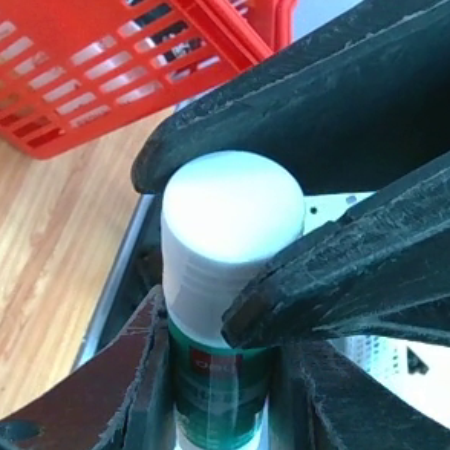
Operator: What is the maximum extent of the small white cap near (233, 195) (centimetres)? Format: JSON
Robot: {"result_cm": 2.7}
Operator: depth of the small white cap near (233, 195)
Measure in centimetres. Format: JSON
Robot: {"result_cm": 9.0}
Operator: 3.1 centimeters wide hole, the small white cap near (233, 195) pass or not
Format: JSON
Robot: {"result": true}
